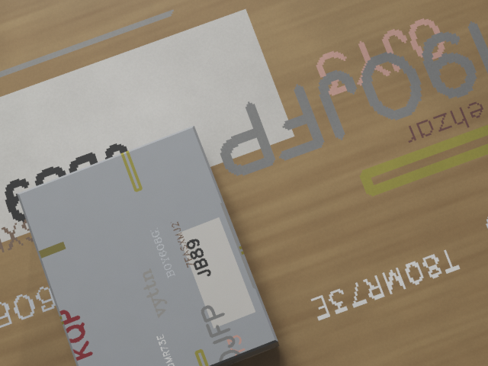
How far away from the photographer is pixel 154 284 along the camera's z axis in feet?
1.25

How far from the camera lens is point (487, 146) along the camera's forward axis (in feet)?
1.36

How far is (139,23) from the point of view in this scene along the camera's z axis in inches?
16.98

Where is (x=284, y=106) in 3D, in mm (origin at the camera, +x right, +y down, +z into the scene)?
(16, -29, 422)

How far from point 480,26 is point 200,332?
162mm

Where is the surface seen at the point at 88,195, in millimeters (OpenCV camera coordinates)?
(-55, 4, 389)

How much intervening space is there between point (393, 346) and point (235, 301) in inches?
2.55

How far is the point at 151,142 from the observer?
1.286ft

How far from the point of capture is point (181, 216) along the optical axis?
38.6 centimetres

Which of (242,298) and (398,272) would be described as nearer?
(242,298)

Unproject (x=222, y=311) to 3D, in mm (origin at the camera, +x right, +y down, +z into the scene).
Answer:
(-7, 44, 378)

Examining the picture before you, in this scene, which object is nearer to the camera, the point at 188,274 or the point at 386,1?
the point at 188,274

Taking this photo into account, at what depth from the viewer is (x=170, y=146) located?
1.283 feet

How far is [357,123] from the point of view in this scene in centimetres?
41.9

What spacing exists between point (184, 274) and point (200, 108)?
74mm

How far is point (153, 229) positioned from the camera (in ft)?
1.26

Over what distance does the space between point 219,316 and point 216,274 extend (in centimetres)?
1.5

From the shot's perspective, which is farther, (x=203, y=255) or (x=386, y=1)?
(x=386, y=1)

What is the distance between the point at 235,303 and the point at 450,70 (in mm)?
126

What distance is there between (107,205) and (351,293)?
9.6 cm

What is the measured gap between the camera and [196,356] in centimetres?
37.6
